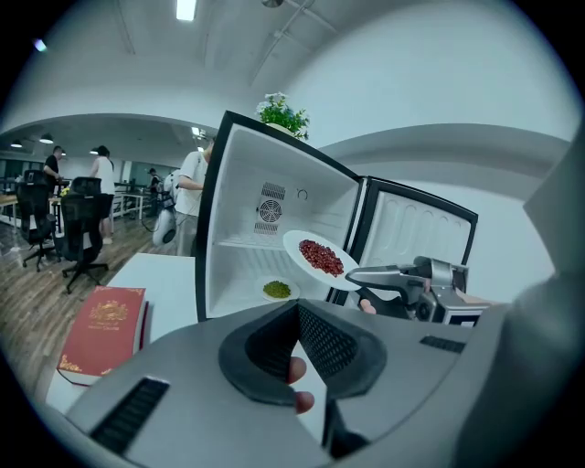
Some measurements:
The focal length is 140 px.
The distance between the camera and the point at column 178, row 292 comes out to 0.367 metres.
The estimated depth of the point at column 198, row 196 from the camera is 1.113 metres.
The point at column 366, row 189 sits 0.377 metres from the camera.
